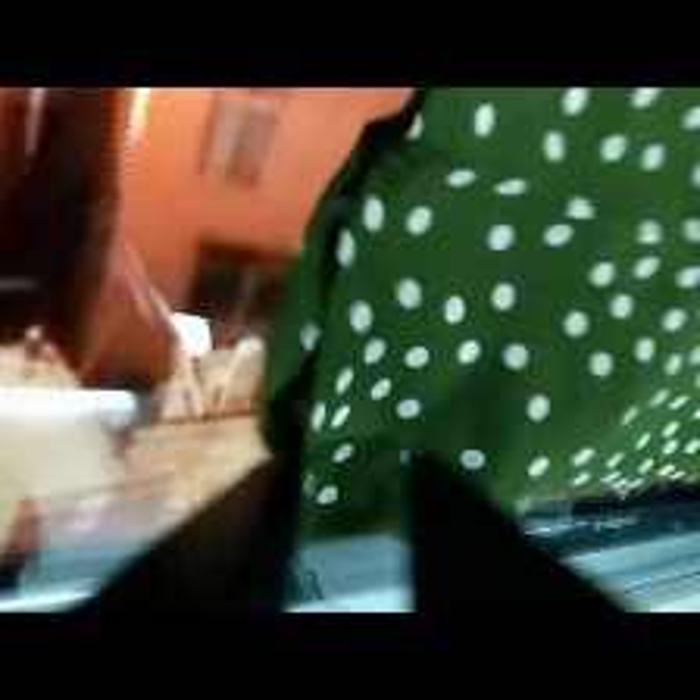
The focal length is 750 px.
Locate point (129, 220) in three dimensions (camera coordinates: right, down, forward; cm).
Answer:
(-3.0, -2.2, 11.4)

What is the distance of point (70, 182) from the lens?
0.11 m

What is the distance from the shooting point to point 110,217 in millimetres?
112

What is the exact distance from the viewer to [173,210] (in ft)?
0.38

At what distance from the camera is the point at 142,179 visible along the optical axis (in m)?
0.11

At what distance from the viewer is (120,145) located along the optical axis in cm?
10.6

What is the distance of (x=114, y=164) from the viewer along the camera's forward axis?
4.23 inches

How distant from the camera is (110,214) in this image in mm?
112

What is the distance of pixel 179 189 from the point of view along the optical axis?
0.375ft

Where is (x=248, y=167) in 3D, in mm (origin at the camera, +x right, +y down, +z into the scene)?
(-12, -31, 117)

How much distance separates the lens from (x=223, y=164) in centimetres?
11.5
